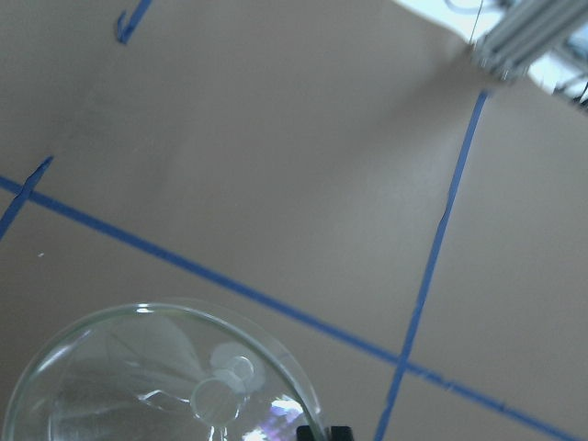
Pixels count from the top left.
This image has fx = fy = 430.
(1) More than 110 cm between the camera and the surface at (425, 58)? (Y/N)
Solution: N.
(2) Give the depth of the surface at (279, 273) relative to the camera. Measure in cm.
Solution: 42.7
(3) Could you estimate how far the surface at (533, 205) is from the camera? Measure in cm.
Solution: 52.3
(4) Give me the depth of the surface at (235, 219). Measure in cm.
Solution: 42.8
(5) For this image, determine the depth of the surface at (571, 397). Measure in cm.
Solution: 48.0
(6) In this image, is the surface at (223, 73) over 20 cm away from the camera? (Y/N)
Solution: Y.
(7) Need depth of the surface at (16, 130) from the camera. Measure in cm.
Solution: 39.4
